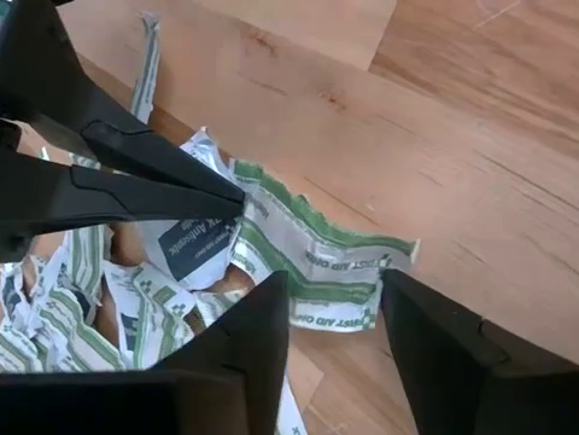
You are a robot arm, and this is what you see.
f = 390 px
Q: How much farther away does the spot at <279, 70> sit than the spot at <436, 241>? Measure in mm.
A: Just about 21 millimeters.
Q: the depth at the green-striped packet at <317, 256>? Measure in mm.
A: 110 millimeters, roughly.
Q: i need the depth for the spot at <293, 383>
Measure in mm.
A: It's roughly 119 millimeters from the lens.
Q: Estimate the distance from the camera to the spot at <531, 76>. Measure in mm.
A: That's 77 millimeters.
Q: Could you estimate how far the spot at <10, 355> is from the camera? Measure in mm.
A: 232 millimeters.
Q: Is the spot at <290, 110> or the spot at <261, 410> the nearer one?
A: Closer: the spot at <261, 410>
Q: Straight-line distance, the spot at <10, 355> to the green-striped packet at <317, 256>? Measure in mm.
A: Approximately 221 millimeters.
